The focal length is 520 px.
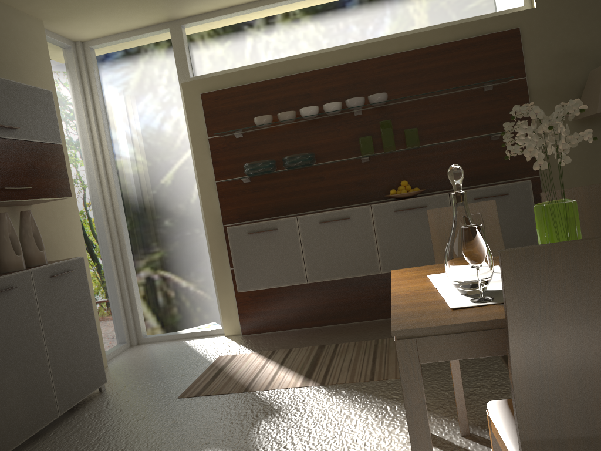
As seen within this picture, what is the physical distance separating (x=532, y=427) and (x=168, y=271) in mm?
4278

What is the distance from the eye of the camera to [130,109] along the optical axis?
5.01 meters

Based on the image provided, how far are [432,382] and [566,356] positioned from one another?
1979 mm

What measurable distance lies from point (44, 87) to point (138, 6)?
1.03 meters

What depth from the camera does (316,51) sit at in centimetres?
465

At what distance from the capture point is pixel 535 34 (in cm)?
424

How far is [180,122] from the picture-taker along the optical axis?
494 centimetres

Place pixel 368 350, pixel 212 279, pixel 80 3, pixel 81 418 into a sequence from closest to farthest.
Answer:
pixel 81 418 < pixel 368 350 < pixel 80 3 < pixel 212 279

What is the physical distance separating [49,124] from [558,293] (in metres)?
3.58

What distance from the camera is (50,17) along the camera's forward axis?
4338 millimetres

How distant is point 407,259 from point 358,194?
75cm

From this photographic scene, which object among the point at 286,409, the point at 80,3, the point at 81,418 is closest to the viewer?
the point at 286,409

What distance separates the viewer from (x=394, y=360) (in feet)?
11.5

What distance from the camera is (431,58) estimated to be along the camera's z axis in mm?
4351

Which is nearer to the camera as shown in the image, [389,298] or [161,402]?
[161,402]

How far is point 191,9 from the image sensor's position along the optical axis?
4643 millimetres

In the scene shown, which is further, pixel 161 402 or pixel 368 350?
pixel 368 350

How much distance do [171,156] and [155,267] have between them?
1097 mm

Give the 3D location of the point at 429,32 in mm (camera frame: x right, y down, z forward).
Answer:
(1088, -1626, 4376)

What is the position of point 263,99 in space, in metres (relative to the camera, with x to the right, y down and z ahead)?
(-0.33, -1.12, 4.62)

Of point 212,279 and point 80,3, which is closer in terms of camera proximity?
point 80,3

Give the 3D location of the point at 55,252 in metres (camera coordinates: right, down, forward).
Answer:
(-1.92, 0.21, 4.09)

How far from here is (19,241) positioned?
134 inches
